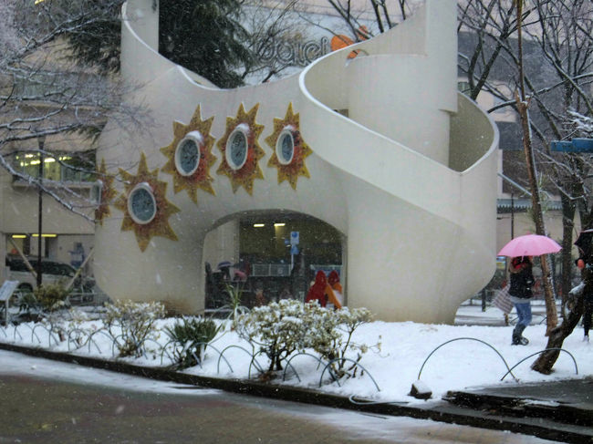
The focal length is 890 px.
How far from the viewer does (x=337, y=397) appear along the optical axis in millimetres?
12328

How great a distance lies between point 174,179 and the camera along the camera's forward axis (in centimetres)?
2627

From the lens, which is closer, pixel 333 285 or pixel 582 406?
pixel 582 406

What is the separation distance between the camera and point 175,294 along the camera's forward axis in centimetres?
2730

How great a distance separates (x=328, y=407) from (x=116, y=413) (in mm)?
2925

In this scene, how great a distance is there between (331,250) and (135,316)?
2294 cm

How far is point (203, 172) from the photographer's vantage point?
83.2 feet

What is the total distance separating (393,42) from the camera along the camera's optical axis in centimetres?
2244

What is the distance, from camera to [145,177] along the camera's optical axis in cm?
2706

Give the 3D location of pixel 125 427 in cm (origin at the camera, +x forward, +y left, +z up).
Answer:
(1032, 199, -239)

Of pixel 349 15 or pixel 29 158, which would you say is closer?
pixel 349 15

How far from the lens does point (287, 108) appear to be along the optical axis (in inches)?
882

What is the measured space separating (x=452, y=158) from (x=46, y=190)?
10819 millimetres

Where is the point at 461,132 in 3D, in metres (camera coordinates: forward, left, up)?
(23.48, -4.37, 2.37)

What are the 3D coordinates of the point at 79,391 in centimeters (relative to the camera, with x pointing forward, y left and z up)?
(1366, 334, -262)

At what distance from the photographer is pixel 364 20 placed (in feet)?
157

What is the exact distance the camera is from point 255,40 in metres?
40.8

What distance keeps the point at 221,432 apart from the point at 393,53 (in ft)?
47.1

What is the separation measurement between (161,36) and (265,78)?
6.97m

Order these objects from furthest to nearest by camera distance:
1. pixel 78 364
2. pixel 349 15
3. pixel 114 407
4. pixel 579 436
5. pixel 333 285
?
pixel 349 15
pixel 333 285
pixel 78 364
pixel 114 407
pixel 579 436

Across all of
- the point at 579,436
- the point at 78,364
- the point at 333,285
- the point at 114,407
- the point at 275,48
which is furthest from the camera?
the point at 275,48

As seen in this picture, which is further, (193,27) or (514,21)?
(193,27)

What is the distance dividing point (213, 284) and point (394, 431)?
72.2 feet
